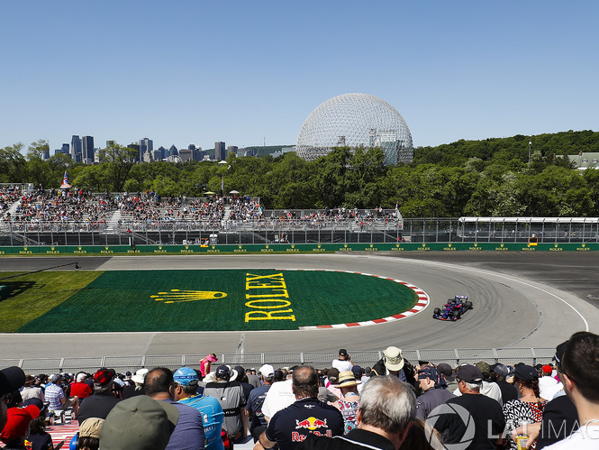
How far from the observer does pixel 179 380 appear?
6222mm

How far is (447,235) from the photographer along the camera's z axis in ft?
160

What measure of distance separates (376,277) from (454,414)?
103ft

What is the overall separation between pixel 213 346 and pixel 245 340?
67.4 inches

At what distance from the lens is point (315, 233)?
48.0 m

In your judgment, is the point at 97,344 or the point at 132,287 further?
the point at 132,287

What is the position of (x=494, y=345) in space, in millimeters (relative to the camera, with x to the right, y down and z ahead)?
(8665, 5389, 21674)

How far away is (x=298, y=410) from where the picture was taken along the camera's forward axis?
487cm

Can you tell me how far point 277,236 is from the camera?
48.2 meters

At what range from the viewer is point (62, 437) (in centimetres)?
801

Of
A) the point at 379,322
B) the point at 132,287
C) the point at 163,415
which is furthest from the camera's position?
the point at 132,287

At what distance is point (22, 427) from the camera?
4.44 meters

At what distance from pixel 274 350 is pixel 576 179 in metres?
55.1

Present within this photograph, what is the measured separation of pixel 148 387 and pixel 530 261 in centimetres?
4307

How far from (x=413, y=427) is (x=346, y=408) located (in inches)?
126

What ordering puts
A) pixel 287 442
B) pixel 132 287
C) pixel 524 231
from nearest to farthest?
1. pixel 287 442
2. pixel 132 287
3. pixel 524 231

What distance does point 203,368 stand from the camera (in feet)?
41.4

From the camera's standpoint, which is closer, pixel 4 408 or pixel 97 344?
pixel 4 408

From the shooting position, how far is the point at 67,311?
2645 centimetres

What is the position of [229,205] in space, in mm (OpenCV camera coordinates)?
(-8958, -2513, 60781)

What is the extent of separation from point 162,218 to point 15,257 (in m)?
15.4

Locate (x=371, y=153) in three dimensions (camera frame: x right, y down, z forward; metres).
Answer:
(10.14, -10.03, 68.25)

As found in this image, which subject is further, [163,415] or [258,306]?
[258,306]
